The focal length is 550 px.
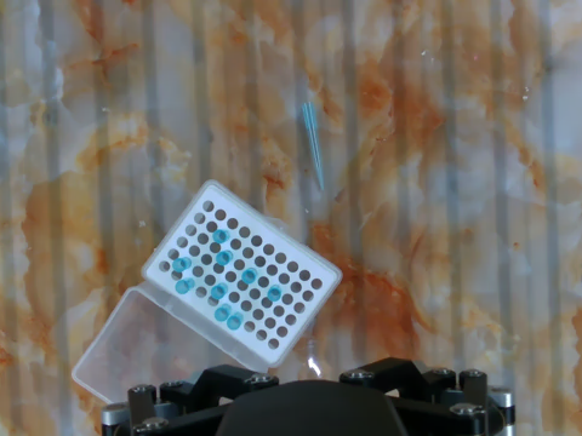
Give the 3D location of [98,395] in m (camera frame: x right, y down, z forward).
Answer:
(-0.144, 0.133, 0.418)

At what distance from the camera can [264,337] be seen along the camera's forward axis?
1.267 feet

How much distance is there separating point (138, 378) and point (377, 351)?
0.191m

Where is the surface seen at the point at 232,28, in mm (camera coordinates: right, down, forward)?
(-46, -150, 440)

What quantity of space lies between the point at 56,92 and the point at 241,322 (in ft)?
0.776

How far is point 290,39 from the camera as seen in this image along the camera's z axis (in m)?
0.439

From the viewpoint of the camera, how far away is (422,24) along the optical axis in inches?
17.17

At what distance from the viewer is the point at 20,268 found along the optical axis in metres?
0.443

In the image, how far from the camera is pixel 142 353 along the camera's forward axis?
1.437ft

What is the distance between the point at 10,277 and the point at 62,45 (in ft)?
0.616

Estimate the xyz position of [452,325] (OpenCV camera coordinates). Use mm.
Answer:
(131, 87, 436)

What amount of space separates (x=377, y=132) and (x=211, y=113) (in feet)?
0.438

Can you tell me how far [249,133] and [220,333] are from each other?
15.8 centimetres

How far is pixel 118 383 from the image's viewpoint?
0.436 m

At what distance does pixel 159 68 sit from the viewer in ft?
1.447

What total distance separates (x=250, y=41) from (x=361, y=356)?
0.267 meters

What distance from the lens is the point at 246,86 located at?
0.440 metres

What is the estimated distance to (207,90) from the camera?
440 millimetres
